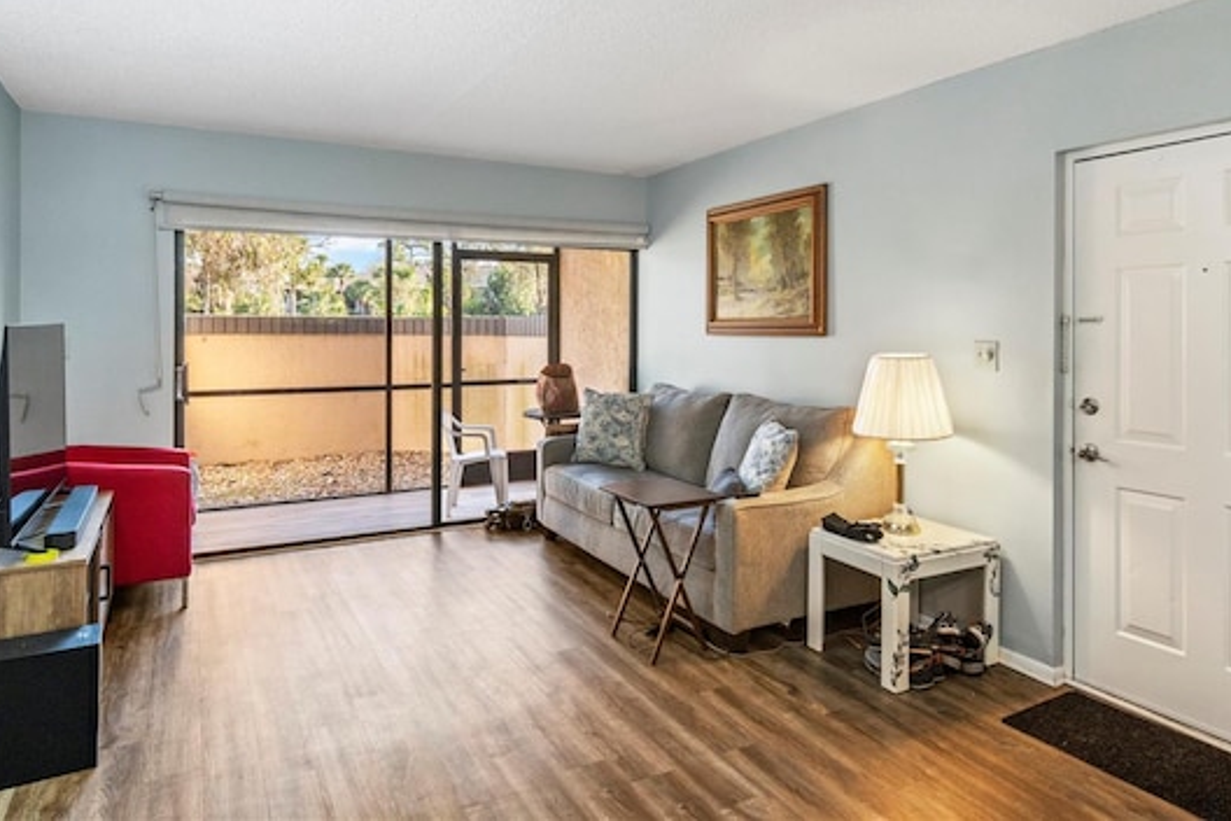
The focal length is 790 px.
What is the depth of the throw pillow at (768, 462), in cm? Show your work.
Edges: (782, 423), (750, 494)
Physical span: about 35.4 cm
Span in pixels = sqrt((782 - 750)^2 + (494 - 423)^2) = 78 px
Distance = focal length * physical span / span in pixels = 790 * 35.4 / 78 = 358.5 cm
